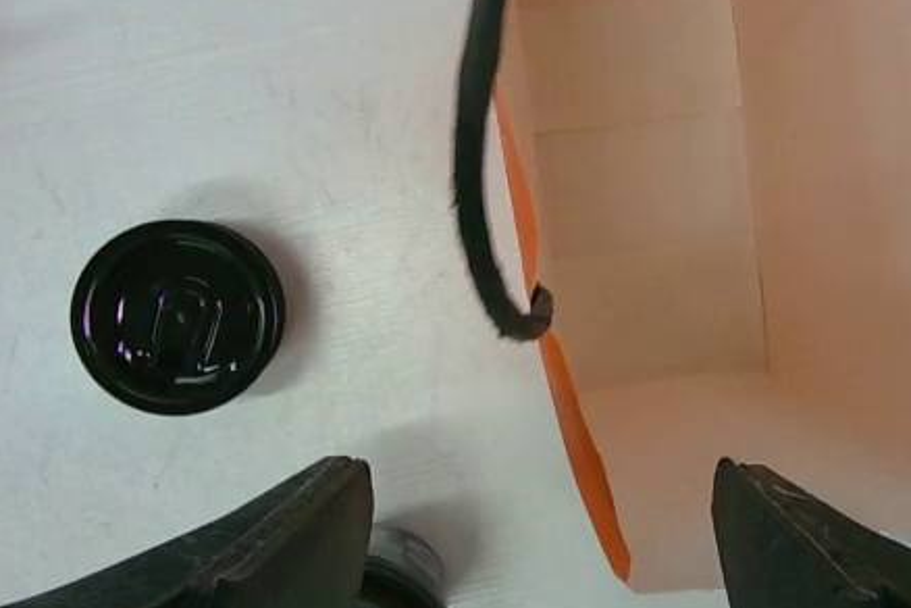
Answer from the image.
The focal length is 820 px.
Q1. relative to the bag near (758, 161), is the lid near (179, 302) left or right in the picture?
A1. left

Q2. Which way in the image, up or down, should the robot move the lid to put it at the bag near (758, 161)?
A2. up

